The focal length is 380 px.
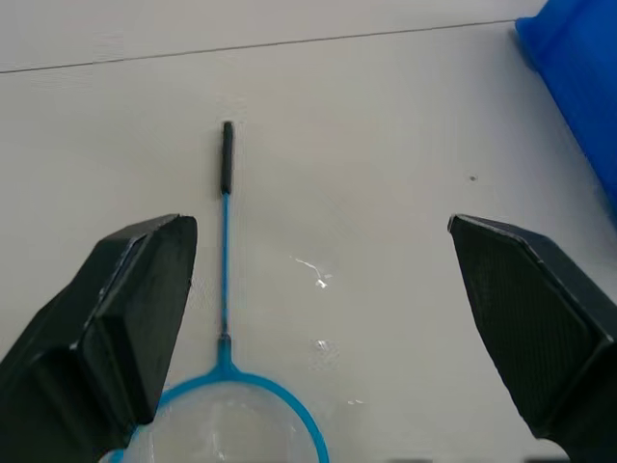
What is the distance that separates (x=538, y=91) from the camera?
0.921ft

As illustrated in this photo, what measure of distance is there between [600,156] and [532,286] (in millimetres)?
231

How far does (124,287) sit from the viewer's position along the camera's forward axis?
6.2 centimetres

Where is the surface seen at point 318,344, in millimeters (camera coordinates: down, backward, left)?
(51, -168, -4)

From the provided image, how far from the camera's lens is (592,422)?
0.061m

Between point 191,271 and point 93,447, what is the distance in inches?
1.69

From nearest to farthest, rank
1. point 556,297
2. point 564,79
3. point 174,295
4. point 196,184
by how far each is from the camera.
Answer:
point 556,297, point 174,295, point 196,184, point 564,79

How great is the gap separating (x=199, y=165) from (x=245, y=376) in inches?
4.52

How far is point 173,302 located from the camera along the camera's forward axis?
3.25 inches

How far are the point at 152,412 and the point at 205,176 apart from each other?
0.501 ft

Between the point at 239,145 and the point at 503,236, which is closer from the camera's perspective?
the point at 503,236

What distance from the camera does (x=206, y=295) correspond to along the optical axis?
17.5 centimetres

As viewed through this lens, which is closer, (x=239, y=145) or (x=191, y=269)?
(x=191, y=269)

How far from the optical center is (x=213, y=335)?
16.6 cm

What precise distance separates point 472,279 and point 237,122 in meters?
0.176

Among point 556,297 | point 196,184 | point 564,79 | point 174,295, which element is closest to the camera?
point 556,297

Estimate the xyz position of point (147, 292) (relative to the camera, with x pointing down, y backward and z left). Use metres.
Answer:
(0.011, -0.068, 0.029)

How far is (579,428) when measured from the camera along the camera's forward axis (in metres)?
0.062

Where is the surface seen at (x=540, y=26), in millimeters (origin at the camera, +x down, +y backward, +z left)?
(-148, -271, -168)

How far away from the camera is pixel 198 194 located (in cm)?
20.1

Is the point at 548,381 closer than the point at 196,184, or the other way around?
the point at 548,381

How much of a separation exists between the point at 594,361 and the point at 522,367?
0.056 feet

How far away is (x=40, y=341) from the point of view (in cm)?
5.5
